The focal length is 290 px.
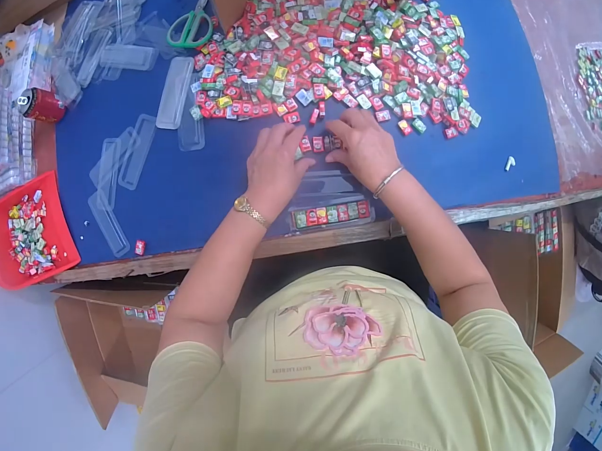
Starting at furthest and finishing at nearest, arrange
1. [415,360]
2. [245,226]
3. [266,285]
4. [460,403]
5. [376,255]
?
[376,255]
[266,285]
[245,226]
[415,360]
[460,403]

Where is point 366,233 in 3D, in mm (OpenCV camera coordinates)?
(107, 13, 470)

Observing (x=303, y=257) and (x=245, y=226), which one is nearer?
(x=245, y=226)

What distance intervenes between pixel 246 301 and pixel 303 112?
313 millimetres

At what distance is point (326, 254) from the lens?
0.553 metres

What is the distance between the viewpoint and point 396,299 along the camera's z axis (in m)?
0.302

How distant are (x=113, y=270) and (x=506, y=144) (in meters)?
0.813

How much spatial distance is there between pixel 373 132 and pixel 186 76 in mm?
339

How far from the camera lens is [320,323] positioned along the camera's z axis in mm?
281

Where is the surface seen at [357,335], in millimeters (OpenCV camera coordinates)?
(55, 104, 262)

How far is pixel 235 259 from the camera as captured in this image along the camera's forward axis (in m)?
0.387

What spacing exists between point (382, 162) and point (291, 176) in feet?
0.419

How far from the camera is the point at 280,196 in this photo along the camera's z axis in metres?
0.405

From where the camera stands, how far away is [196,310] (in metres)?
0.338

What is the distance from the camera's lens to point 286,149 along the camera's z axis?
0.404 m

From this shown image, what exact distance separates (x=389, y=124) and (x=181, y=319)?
1.437ft

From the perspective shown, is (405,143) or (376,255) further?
(376,255)

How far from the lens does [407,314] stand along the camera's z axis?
279 millimetres

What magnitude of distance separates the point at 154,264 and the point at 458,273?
19.42 inches

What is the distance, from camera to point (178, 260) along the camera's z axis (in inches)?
18.37

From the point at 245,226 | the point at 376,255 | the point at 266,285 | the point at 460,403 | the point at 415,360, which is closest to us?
the point at 460,403

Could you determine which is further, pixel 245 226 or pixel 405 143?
pixel 405 143

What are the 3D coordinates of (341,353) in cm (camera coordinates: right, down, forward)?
(3.8, 11.6, 24.7)
